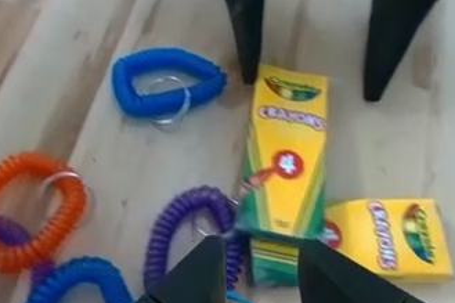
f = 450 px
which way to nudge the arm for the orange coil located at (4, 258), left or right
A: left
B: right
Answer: A: left
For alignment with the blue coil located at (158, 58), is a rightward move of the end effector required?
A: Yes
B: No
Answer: B: No
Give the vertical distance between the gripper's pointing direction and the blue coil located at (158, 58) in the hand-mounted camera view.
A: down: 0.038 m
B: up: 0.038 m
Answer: B: up: 0.038 m
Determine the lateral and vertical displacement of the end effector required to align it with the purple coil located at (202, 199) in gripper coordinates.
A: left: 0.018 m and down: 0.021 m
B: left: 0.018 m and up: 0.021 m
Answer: A: left: 0.018 m and down: 0.021 m
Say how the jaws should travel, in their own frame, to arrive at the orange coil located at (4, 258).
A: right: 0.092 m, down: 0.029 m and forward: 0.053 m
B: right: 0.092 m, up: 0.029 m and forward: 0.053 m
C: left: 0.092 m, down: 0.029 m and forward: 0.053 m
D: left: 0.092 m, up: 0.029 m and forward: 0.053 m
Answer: C: left: 0.092 m, down: 0.029 m and forward: 0.053 m
